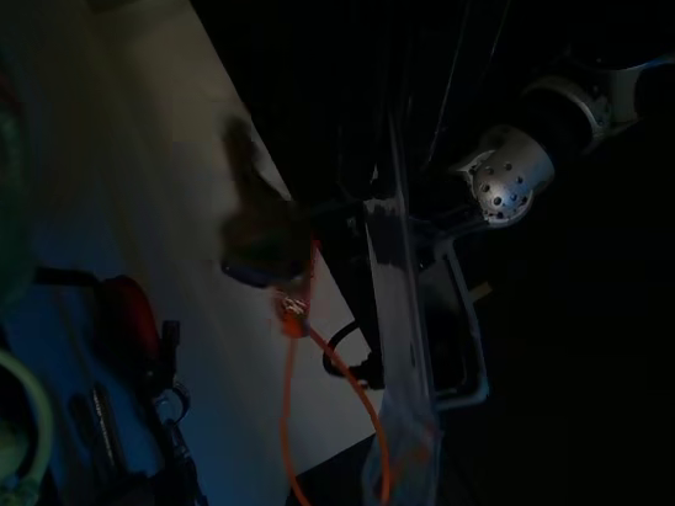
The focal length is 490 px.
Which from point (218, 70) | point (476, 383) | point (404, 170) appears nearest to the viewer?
point (404, 170)

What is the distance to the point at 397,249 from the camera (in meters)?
0.099

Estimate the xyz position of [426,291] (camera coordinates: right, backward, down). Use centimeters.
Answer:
(4.9, -26.8, 2.1)

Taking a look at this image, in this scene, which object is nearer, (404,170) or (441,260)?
(404,170)

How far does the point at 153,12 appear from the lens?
85.9 cm

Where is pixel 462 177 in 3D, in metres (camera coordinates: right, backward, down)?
(0.083, -0.324, -0.050)

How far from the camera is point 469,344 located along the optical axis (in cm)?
25.0

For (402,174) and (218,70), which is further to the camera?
(218,70)

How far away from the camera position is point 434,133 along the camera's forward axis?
0.082 m

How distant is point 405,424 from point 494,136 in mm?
268

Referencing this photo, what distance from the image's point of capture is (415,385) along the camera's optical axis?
10.2cm

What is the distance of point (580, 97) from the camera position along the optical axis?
1.069 feet

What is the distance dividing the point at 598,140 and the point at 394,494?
304mm

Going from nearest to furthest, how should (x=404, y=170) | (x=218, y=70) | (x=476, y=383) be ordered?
(x=404, y=170) → (x=476, y=383) → (x=218, y=70)

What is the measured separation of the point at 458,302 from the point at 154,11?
0.852 meters

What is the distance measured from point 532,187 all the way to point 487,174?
3.1 centimetres

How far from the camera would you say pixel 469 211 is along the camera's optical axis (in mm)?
313

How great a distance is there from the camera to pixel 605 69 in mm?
319

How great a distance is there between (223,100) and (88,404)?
29.70 inches

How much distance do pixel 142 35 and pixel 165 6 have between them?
2.83 inches

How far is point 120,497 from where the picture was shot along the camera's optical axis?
6.23 inches

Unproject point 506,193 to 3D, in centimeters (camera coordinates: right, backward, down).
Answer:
(10.8, -31.1, -3.7)
